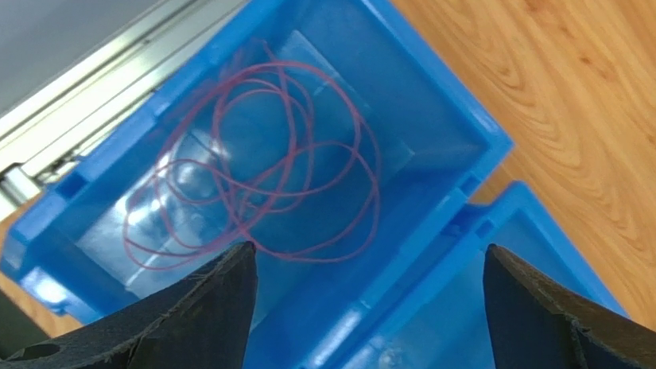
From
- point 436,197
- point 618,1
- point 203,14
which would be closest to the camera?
point 436,197

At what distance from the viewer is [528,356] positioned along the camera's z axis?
0.102 m

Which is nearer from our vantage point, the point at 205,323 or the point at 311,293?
the point at 205,323

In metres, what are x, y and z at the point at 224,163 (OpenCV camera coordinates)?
(-0.069, -0.014, 0.358)

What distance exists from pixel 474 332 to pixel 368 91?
206 mm

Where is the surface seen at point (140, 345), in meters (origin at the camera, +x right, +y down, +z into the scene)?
(-0.028, 0.024, 0.079)

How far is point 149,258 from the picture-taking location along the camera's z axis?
1.149ft

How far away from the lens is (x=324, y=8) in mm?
304

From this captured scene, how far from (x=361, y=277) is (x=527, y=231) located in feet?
0.339

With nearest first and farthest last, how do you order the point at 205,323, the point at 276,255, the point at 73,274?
the point at 205,323
the point at 73,274
the point at 276,255

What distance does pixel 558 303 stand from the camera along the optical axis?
0.095 meters

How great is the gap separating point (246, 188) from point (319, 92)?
8.4cm

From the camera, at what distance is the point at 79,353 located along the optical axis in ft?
0.242

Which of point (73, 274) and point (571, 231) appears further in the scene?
point (571, 231)

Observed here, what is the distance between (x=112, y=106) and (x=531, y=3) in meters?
0.332

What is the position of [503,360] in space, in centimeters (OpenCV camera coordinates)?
(4.3, 4.3, 12.3)

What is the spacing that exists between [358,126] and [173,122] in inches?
5.47

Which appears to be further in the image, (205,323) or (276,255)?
(276,255)

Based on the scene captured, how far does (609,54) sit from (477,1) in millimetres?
131

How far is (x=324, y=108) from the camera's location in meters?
0.370

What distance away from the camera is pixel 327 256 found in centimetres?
36.5

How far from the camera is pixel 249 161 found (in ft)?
1.186

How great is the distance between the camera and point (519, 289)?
109 mm
